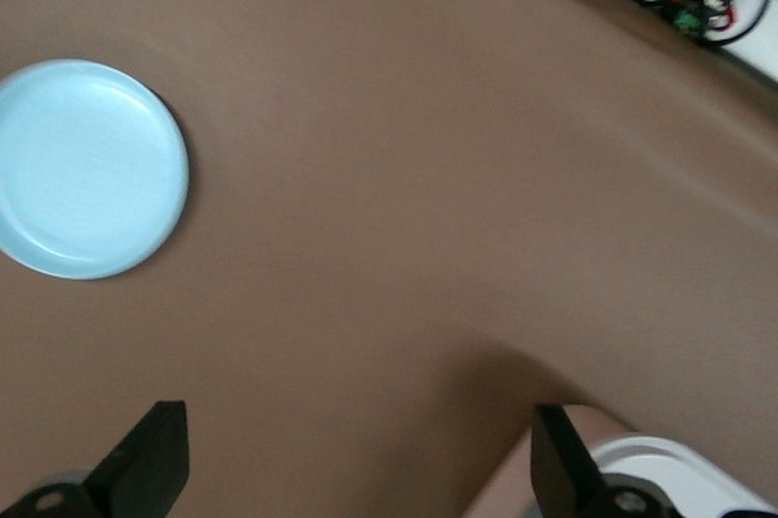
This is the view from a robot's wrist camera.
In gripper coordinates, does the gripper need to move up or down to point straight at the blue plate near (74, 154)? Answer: You'd move up.
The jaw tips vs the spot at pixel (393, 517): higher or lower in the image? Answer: The jaw tips are higher in the image.
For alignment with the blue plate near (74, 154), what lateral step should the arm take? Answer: Estimate: 26.8 cm to the left.
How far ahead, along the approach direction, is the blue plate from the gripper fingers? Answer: About 34.7 cm.
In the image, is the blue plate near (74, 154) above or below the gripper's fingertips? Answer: The blue plate near (74, 154) appears above the gripper's fingertips in the image.
